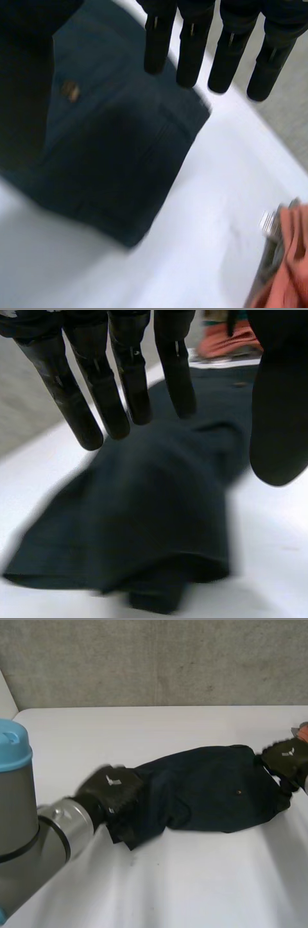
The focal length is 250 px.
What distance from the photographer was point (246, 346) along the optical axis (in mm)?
564

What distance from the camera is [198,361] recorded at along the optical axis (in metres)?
0.68

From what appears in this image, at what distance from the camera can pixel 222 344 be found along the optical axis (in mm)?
612

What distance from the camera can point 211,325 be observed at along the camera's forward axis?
63.2 cm

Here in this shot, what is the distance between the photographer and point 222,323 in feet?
2.00

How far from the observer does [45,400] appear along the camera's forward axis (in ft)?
2.38

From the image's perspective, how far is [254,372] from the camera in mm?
487

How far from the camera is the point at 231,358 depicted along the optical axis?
617 mm
